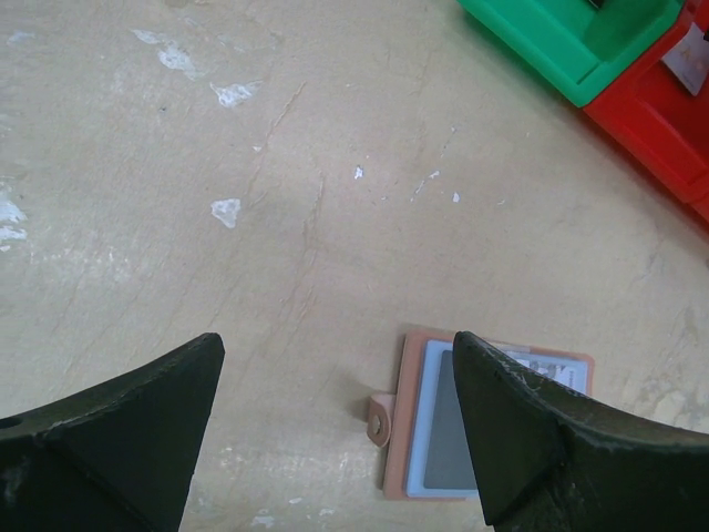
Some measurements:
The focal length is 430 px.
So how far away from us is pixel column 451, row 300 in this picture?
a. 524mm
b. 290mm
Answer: b.
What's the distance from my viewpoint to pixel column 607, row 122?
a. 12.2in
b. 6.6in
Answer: a.
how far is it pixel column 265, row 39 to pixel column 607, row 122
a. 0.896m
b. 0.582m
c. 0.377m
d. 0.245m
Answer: d.
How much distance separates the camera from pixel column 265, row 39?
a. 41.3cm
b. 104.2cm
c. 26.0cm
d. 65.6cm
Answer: c.
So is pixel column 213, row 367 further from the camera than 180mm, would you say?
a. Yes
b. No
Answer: b.
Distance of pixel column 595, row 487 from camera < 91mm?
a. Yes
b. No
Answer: a.
